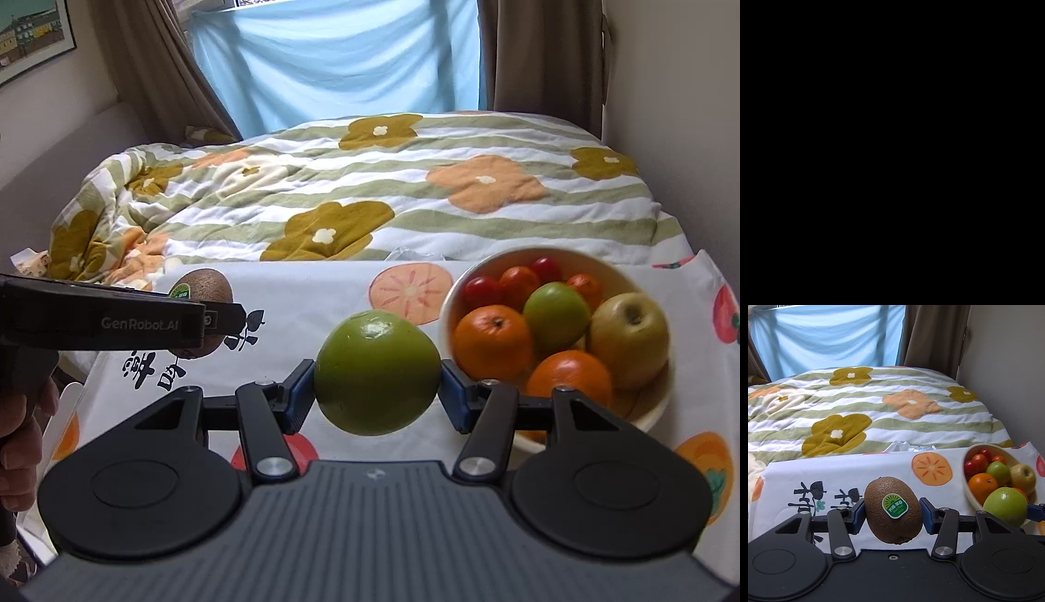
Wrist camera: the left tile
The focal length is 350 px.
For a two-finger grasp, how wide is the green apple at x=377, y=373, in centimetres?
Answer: 4.5 centimetres
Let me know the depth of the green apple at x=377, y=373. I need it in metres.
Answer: 0.113 metres
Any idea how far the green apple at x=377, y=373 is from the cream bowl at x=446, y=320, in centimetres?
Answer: 15.0 centimetres
